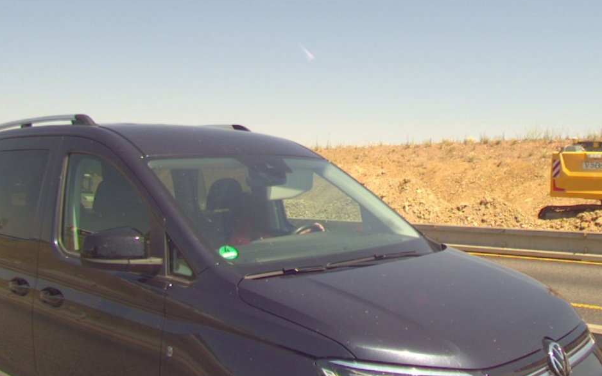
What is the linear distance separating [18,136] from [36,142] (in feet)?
0.55

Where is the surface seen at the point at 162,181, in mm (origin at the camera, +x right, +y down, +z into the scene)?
(-1035, -46, 4836)

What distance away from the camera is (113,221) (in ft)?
16.8

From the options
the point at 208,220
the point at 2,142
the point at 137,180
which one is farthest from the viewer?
the point at 137,180

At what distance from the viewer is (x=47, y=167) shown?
4201 millimetres

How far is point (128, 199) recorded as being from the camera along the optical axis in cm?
509

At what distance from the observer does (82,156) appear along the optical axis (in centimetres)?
434

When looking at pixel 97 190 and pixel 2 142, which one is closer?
pixel 2 142

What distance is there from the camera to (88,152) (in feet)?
14.7

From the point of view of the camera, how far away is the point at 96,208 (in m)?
5.15

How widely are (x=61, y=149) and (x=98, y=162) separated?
0.25m

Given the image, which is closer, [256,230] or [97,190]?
[256,230]

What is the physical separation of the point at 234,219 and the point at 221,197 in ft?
0.63

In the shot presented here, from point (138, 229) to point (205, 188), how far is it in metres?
0.85

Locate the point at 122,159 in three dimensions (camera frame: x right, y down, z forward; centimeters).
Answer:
(-125, -20, 455)

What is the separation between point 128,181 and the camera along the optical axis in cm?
539

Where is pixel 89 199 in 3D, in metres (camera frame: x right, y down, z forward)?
(-1.60, 0.08, 4.92)

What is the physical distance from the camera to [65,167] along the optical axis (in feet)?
14.0

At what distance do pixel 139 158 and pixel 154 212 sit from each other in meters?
0.82

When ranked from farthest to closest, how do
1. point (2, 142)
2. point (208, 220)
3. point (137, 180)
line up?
point (137, 180) → point (208, 220) → point (2, 142)

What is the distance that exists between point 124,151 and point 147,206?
766 mm

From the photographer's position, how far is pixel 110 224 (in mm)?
5134

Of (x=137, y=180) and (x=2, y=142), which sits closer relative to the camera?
(x=2, y=142)
